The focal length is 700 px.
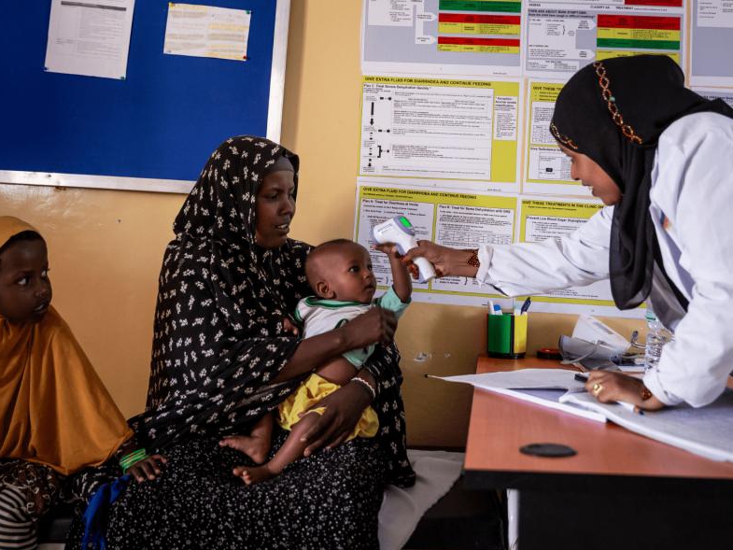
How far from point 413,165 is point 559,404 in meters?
1.46

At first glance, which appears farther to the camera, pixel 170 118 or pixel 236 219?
pixel 170 118

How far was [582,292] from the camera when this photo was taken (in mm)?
2625

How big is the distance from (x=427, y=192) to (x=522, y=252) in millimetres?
715

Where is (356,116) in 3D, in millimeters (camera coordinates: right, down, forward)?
(-39, -592, 2632)

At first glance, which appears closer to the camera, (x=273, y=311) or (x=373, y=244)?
(x=273, y=311)

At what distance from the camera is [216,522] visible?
1.56 m

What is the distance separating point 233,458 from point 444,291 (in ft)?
3.67

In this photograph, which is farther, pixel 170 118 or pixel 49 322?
pixel 170 118

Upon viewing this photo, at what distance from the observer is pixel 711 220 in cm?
120

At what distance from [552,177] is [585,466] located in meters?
1.83

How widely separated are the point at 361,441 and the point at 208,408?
0.41 meters

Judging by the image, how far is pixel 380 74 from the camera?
2627 millimetres

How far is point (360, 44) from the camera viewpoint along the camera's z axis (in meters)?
2.63

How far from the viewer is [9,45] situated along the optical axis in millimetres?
2545

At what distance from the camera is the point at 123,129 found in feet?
8.38

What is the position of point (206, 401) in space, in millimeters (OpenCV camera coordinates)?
(-417, 332, 1828)

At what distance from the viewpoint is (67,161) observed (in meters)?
2.55

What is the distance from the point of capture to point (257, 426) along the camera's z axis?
185cm

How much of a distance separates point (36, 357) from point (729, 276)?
170 cm

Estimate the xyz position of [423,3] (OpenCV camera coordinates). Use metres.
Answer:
(0.21, -1.01, 2.63)
